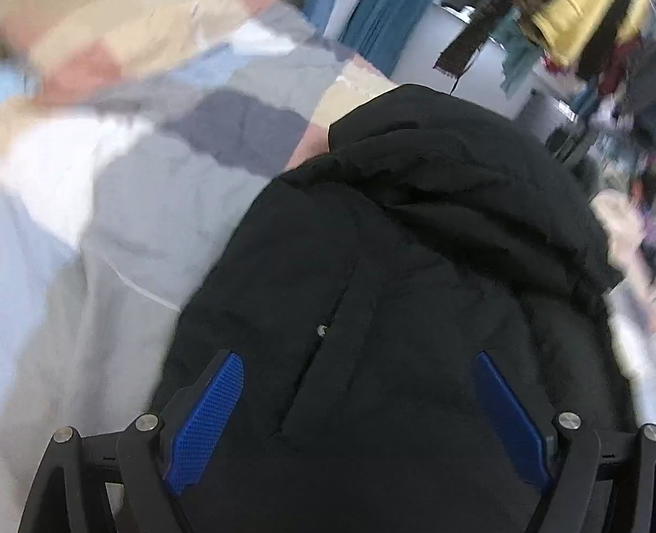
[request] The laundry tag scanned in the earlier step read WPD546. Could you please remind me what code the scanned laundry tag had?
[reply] WPD546
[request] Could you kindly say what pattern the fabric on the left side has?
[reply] Multicoloured patchwork-like blocks
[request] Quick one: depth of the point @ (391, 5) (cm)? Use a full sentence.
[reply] Seen from the camera, the point @ (391, 5) lies at a depth of 153.5cm.
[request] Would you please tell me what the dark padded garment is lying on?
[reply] It is lying on the multicoloured bedding.
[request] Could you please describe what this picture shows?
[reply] A gripper with blue-padded fingers is held over a black puffy garment lying on patchwork-patterned bedding, with clothes hanging in the background.
